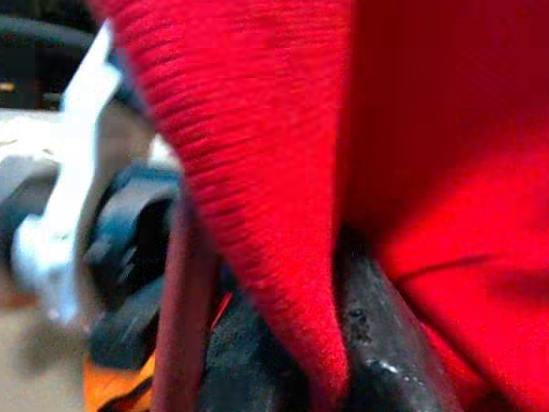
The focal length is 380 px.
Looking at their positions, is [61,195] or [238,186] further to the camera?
[61,195]

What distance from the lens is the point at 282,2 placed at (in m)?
0.053

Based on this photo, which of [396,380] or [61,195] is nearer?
[396,380]

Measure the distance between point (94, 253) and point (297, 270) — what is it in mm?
87

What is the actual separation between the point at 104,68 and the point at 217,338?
10.3 centimetres

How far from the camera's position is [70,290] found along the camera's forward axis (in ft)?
0.390

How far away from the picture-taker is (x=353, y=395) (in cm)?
5.5

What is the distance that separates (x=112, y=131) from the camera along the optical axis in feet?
0.435

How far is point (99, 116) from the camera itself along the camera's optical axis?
127mm

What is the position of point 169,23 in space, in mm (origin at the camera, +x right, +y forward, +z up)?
(-14, 50, 24)

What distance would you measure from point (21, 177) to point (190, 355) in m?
0.102

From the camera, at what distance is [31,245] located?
0.120m

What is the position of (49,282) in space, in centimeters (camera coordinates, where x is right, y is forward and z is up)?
(-7.0, 11.8, -2.4)

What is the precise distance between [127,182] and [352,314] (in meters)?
0.098

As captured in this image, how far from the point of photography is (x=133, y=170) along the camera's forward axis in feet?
0.446

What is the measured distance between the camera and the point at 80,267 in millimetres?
120

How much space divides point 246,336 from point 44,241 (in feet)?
0.287

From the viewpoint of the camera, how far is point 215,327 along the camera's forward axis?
0.066 m

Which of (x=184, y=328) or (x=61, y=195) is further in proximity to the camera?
(x=61, y=195)

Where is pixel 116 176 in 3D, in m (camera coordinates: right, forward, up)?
(-0.056, 0.133, 0.010)

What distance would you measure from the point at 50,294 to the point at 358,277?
10.1 cm
